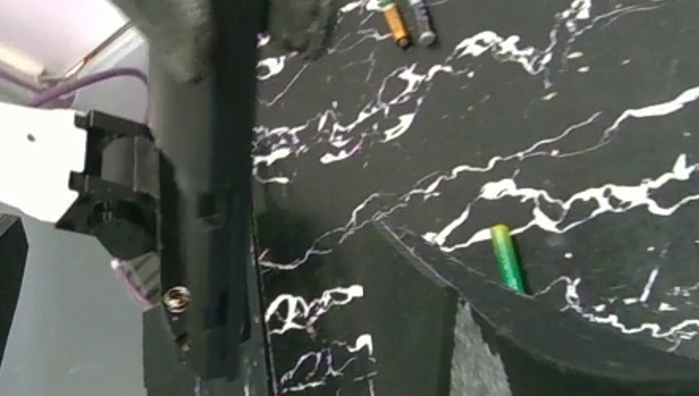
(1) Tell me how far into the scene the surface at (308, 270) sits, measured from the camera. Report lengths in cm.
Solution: Maybe 49.2 centimetres.
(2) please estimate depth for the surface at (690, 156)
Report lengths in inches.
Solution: I'd say 15.0 inches.
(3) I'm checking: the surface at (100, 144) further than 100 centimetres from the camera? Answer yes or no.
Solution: No
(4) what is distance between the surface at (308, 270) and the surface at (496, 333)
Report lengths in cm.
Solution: Roughly 41.0 centimetres in a straight line.
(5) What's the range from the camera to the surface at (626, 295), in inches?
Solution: 14.8 inches from the camera.
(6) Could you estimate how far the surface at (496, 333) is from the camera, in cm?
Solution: 8.6 centimetres from the camera.
